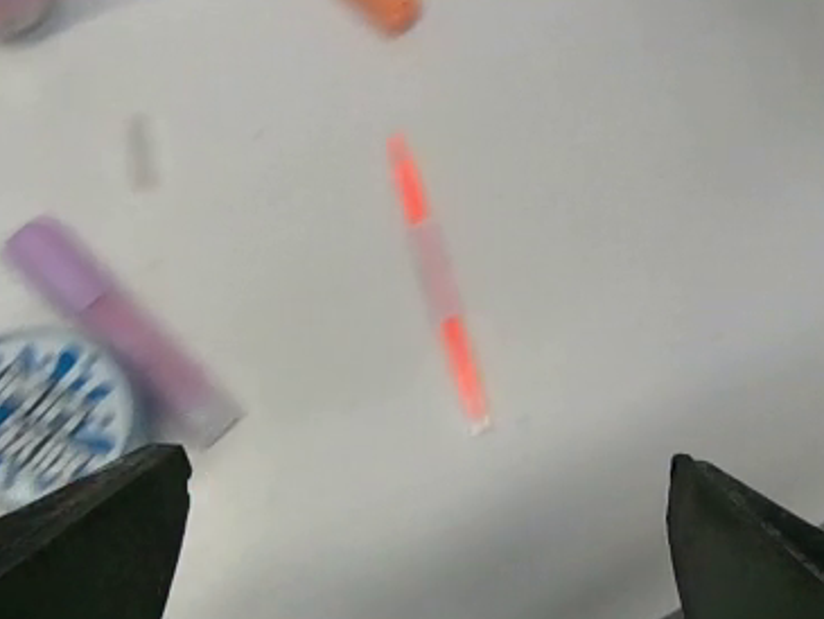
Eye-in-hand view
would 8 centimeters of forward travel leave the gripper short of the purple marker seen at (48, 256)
yes
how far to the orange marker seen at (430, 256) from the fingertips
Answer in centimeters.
Distance is 27.3 centimeters.
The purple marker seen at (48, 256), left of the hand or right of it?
From what I can see, left.
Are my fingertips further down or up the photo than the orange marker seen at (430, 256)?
The fingertips are further down in the photo.
